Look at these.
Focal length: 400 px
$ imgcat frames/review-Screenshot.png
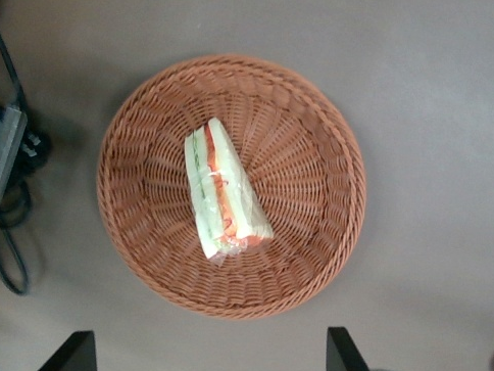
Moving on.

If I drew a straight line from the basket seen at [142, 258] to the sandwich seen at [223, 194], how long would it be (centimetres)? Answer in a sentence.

Between the basket seen at [142, 258] and the sandwich seen at [223, 194], the distance is 15.7 cm.

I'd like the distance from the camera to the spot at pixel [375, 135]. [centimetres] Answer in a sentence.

The estimated depth of the spot at pixel [375, 135] from the camera is 44.5 cm.

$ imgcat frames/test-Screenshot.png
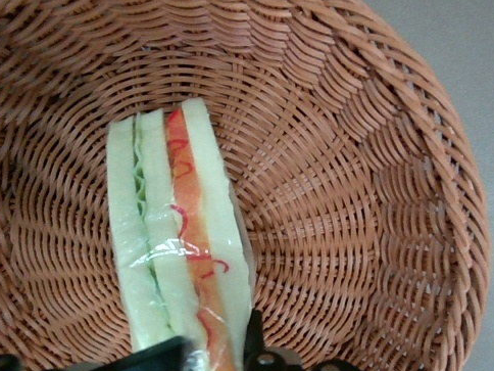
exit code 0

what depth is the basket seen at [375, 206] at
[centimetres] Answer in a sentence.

The range from the camera to the basket seen at [375, 206] is 21.2 cm.

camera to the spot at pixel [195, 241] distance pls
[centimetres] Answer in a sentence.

The distance between the lens and the spot at pixel [195, 241] is 15.4 cm.

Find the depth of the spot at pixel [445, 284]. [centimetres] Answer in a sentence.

In camera coordinates, the spot at pixel [445, 284] has a depth of 17.8 cm.

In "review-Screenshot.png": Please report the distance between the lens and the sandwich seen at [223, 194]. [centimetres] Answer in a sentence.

The depth at the sandwich seen at [223, 194] is 38.3 cm.

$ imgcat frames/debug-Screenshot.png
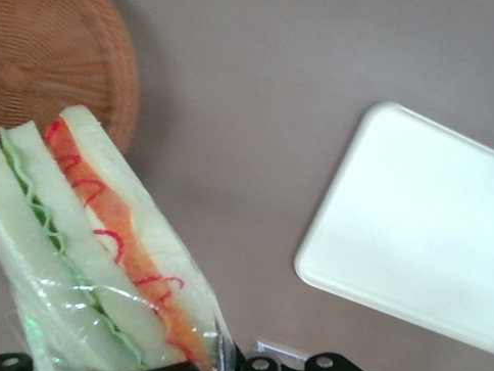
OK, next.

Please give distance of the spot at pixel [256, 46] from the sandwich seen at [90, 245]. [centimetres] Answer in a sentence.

The straight-line distance between the spot at pixel [256, 46] and the sandwich seen at [90, 245] is 39.2 cm.

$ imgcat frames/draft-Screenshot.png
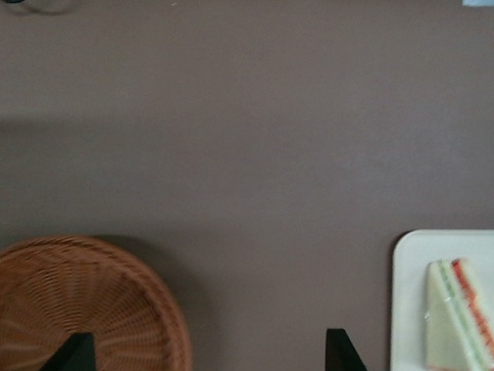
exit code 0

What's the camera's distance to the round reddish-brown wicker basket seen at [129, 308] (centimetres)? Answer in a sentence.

The estimated depth of the round reddish-brown wicker basket seen at [129, 308] from the camera is 49.9 cm.

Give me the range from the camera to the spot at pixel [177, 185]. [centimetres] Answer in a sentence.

The spot at pixel [177, 185] has a depth from the camera of 51.3 cm.

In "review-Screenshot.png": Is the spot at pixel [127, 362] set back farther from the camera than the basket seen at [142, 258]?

Yes

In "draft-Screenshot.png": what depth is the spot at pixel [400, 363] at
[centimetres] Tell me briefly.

The spot at pixel [400, 363] sits 50.1 cm from the camera.

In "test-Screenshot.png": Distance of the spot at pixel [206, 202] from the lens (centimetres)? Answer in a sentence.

The spot at pixel [206, 202] appears at a camera distance of 16.0 cm.

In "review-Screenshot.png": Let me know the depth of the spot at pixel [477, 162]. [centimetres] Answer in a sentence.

The image puts the spot at pixel [477, 162] at a depth of 43.7 cm.

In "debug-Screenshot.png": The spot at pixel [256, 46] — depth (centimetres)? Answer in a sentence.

The range from the camera to the spot at pixel [256, 46] is 47.5 cm.

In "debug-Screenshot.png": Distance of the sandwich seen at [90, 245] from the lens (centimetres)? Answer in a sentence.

Measured from the camera, the sandwich seen at [90, 245] is 13.4 cm away.

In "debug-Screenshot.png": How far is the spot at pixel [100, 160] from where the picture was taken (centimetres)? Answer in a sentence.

Judging by eye, the spot at pixel [100, 160] is 14.9 cm from the camera.

